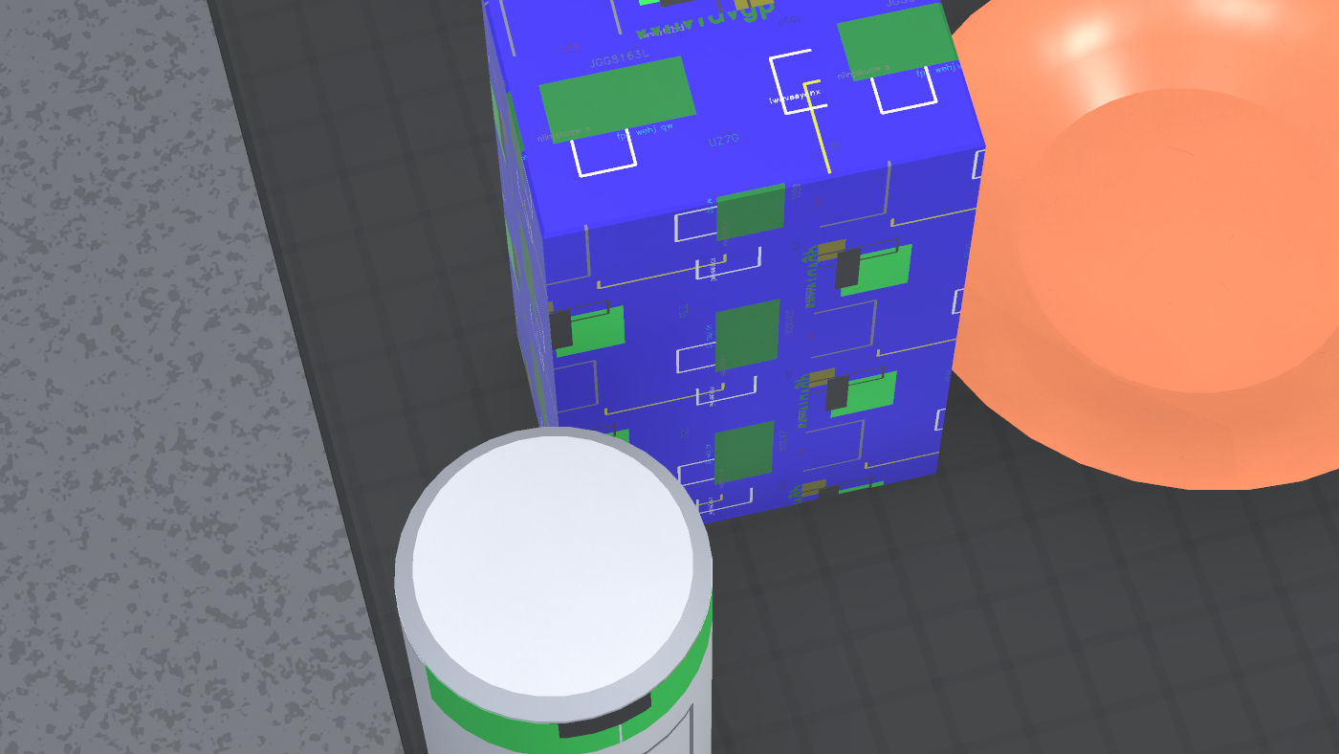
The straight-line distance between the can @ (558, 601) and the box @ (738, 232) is 8.4 centimeters.
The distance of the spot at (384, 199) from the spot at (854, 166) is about 21.8 centimeters.
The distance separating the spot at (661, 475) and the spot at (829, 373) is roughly 7.6 centimeters.
